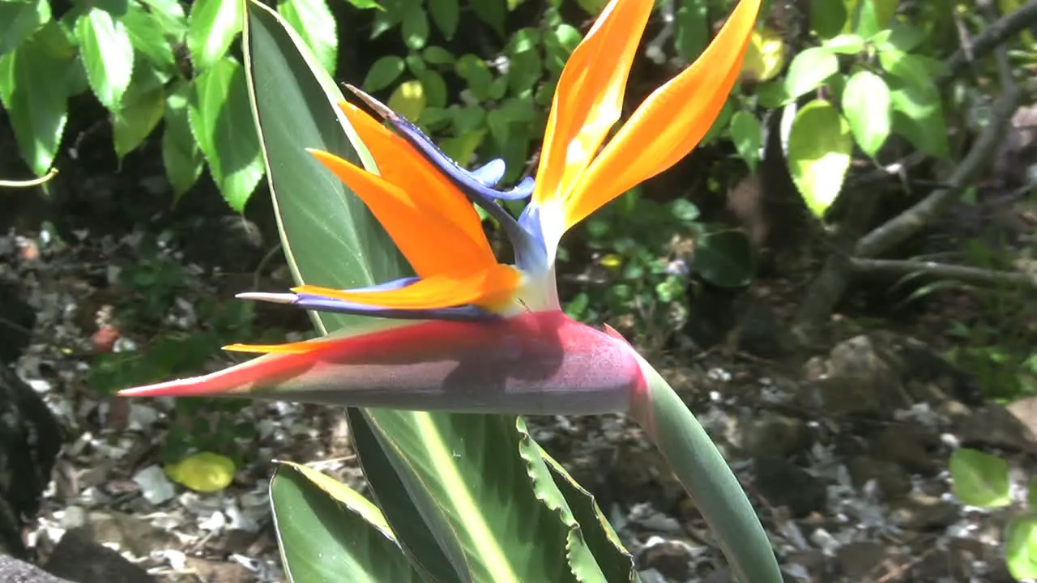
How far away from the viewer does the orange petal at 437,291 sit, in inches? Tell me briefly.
Somewhere near 18.8in.

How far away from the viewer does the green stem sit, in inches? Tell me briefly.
Somewhere near 20.6in.

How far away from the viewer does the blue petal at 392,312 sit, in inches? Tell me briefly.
Somewhere near 18.5in.

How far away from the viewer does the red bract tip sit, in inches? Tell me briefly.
Somewhere near 18.5in.

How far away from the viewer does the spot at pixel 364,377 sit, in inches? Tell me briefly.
Somewhere near 18.2in.

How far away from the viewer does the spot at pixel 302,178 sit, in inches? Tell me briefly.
Somewhere near 28.5in.

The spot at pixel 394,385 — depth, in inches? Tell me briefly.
Roughly 18.3in.

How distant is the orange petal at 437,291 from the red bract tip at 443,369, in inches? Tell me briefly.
About 1.1in apart.

